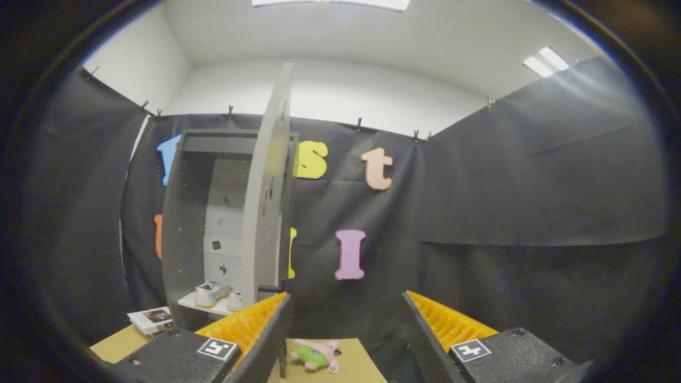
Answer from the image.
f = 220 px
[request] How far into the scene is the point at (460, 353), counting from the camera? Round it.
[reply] 2 inches
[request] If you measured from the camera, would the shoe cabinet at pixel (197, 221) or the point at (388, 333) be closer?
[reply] the shoe cabinet at pixel (197, 221)
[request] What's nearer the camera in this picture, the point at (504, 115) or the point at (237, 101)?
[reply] the point at (504, 115)
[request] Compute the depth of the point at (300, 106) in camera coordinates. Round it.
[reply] 51 inches
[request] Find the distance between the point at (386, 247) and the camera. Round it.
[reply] 42 inches
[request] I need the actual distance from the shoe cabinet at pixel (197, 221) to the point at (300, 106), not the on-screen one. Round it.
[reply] 40 inches
